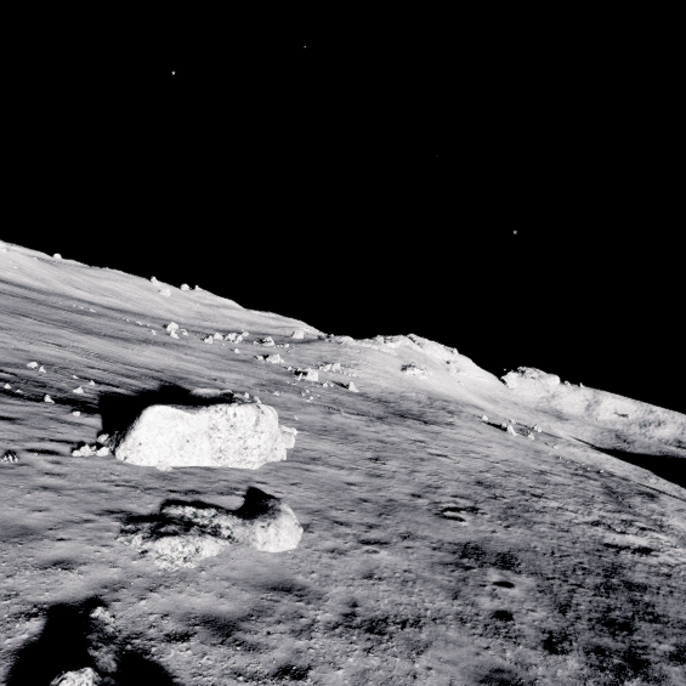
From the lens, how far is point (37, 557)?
21.2 ft

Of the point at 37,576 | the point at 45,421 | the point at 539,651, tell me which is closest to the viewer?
the point at 37,576

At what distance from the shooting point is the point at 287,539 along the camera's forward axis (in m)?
9.34

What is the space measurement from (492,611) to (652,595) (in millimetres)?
8340

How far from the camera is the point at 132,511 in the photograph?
869cm

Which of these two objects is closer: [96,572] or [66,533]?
[96,572]

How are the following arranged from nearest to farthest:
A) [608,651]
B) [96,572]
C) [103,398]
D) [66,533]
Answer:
[96,572], [66,533], [608,651], [103,398]

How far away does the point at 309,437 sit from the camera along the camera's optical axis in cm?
2186

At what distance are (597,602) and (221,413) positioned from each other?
41.3ft

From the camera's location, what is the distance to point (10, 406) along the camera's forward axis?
12621 millimetres

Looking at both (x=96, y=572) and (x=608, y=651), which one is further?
(x=608, y=651)

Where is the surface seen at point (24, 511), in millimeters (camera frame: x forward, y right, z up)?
(7551, -6133, -3275)

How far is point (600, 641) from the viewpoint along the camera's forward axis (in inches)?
367

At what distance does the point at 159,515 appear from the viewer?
885cm

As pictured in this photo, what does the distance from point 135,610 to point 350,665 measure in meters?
3.47

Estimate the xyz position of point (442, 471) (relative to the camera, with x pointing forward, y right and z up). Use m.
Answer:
(22.32, 5.70, -7.42)

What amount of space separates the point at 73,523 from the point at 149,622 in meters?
3.00

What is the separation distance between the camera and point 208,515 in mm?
9269

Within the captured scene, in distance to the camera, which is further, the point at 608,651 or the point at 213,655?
the point at 608,651

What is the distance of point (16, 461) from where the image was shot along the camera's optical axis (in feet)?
30.4

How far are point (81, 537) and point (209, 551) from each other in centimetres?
234

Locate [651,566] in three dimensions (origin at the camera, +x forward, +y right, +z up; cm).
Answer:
(1616, 1274, -927)

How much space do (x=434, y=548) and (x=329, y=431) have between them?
1359cm
